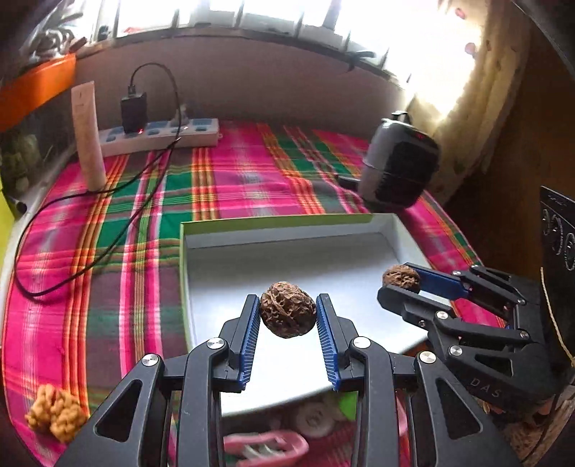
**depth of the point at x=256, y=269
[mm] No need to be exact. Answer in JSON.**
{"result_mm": 198}

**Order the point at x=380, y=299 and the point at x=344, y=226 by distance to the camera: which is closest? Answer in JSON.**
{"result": "point at x=380, y=299"}

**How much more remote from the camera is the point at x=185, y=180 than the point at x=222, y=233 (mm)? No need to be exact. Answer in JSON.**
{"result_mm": 63}

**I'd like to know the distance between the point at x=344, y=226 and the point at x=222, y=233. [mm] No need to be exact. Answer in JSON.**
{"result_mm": 130}

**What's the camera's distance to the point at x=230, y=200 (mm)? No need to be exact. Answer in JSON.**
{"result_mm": 248}

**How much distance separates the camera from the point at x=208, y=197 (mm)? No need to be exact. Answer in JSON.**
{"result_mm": 243}

